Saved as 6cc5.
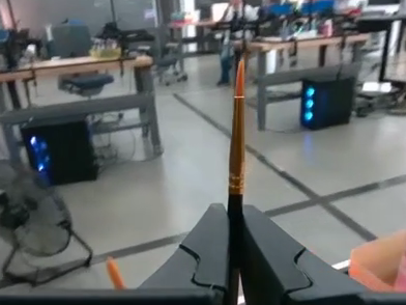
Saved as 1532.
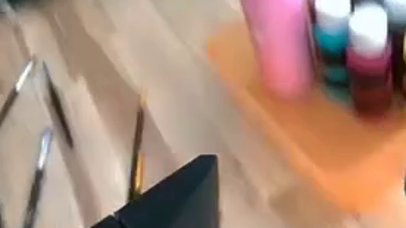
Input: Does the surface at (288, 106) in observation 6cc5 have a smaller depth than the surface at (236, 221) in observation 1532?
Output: Nope.
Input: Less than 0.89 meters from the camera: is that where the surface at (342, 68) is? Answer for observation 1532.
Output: Yep.
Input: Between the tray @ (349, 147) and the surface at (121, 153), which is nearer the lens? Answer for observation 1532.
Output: tray @ (349, 147)
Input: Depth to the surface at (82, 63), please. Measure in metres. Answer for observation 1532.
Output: 0.55
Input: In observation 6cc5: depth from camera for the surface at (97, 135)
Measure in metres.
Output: 3.05
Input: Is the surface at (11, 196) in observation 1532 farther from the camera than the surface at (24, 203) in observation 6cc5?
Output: Nope.
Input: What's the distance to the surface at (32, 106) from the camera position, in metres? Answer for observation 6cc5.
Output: 2.83
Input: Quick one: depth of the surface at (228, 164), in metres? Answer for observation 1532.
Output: 0.40
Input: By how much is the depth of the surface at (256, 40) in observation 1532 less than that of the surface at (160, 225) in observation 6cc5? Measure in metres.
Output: 1.60
